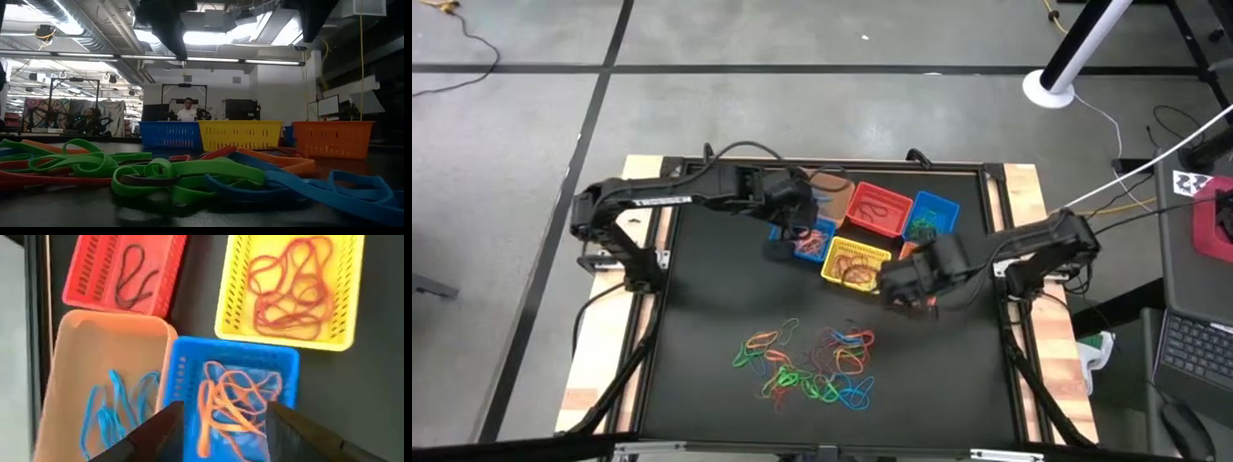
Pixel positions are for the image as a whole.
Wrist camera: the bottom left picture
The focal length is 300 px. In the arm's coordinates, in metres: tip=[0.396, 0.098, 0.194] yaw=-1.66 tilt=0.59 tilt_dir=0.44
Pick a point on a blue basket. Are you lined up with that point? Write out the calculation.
Blue basket: at (228, 413)
Going straight down, the gripper lands at: (275, 408)
Error right in the image ≈ -0.047 m
Error up in the image ≈ -0.004 m
Image right, in the arm's axes = (cos(yaw), sin(yaw)) = (cos(-1.66), sin(-1.66)) = (-0.089, -0.996)
Image up, in the arm's axes = (-sin(yaw), cos(yaw)) = (0.996, -0.089)
Move = error right × image right + error up × image up = -0.047 × (-0.089, -0.996) + (-0.004) × (0.996, -0.089) = (0.000, 0.047) m
Goal = tip + move = (0.396, 0.098) + (0.000, 0.047) = (0.396, 0.145) m
Distance to move = √(0.000² + 0.047²) = 0.047 m
Lined up (within 0.02 m)? 0.047 ≥ 0.02, so no
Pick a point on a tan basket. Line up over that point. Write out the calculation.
Tan basket: at (98, 391)
Going straight down, the gripper lands at: (275, 408)
Error right in the image ≈ -0.208 m
Error up in the image ≈ 0.022 m
Image right, in the arm's axes = (cos(yaw), sin(yaw)) = (cos(-1.66), sin(-1.66)) = (-0.089, -0.996)
Image up, in the arm's axes = (-sin(yaw), cos(yaw)) = (0.996, -0.089)
Move = error right × image right + error up × image up = -0.208 × (-0.089, -0.996) + 0.022 × (0.996, -0.089) = (0.040, 0.205) m
Goal = tip + move = (0.396, 0.098) + (0.040, 0.205) = (0.436, 0.303) m
Distance to move = √(0.040² + 0.205²) = 0.209 m
Lined up before moving (within 0.02 m)? 0.209 ≥ 0.02, so no
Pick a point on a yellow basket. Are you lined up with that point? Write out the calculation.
Yellow basket: at (295, 268)
Going straight down, the gripper lands at: (275, 408)
Error right in the image ≈ 0.025 m
Error up in the image ≈ 0.144 m
Image right, in the arm's axes = (cos(yaw), sin(yaw)) = (cos(-1.66), sin(-1.66)) = (-0.089, -0.996)
Image up, in the arm's axes = (-sin(yaw), cos(yaw)) = (0.996, -0.089)
Move = error right × image right + error up × image up = 0.025 × (-0.089, -0.996) + 0.144 × (0.996, -0.089) = (0.141, -0.038) m
Goal = tip + move = (0.396, 0.098) + (0.141, -0.038) = (0.537, 0.060) m
Distance to move = √(0.141² + (-0.038)²) = 0.146 m
Lined up (within 0.02 m)? 0.146 ≥ 0.02, so no
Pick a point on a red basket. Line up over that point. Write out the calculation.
Red basket: at (126, 253)
Going straight down, the gripper lands at: (275, 408)
Error right in the image ≈ -0.174 m
Error up in the image ≈ 0.192 m
Image right, in the arm's axes = (cos(yaw), sin(yaw)) = (cos(-1.66), sin(-1.66)) = (-0.089, -0.996)
Image up, in the arm's axes = (-sin(yaw), cos(yaw)) = (0.996, -0.089)
Move = error right × image right + error up × image up = -0.174 × (-0.089, -0.996) + 0.192 × (0.996, -0.089) = (0.207, 0.156) m
Goal = tip + move = (0.396, 0.098) + (0.207, 0.156) = (0.603, 0.254) m
Distance to move = √(0.207² + 0.156²) = 0.259 m
Lined up before moving (within 0.02 m)? 0.259 ≥ 0.02, so no
